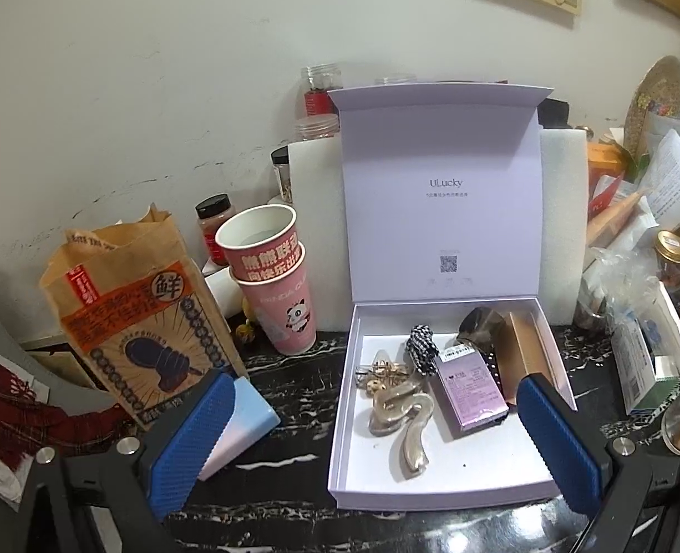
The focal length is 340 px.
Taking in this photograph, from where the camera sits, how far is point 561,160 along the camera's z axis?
0.305 m

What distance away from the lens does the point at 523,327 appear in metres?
0.341

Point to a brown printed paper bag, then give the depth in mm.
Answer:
(130, 310), 278 mm

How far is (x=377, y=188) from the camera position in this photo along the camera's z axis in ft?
1.191

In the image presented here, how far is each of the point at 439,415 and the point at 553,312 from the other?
199 millimetres

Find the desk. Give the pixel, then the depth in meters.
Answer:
(285, 460), 0.319 meters

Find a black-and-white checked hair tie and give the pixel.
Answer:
(421, 348)

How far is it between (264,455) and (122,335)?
193 millimetres

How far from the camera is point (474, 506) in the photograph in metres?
0.240

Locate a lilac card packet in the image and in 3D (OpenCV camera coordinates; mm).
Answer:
(471, 390), at (128, 114, 305)

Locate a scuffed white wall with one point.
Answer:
(152, 65)

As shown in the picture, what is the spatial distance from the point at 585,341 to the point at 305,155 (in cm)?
42.5

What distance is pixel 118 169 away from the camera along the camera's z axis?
1.666 ft

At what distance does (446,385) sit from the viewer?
315mm

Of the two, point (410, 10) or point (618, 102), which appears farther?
point (618, 102)

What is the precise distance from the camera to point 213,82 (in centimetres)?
45.2

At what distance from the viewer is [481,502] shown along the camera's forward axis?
0.232m

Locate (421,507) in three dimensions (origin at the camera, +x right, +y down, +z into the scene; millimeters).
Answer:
(68, 206, 246)

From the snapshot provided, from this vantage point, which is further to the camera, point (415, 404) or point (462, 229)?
point (462, 229)

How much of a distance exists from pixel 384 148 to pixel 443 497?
34.5 cm

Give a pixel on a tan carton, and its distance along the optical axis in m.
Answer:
[527, 348], 0.314 m

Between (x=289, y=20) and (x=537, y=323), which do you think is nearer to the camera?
(x=537, y=323)

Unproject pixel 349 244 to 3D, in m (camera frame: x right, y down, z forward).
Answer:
(0.010, -0.037, 0.387)
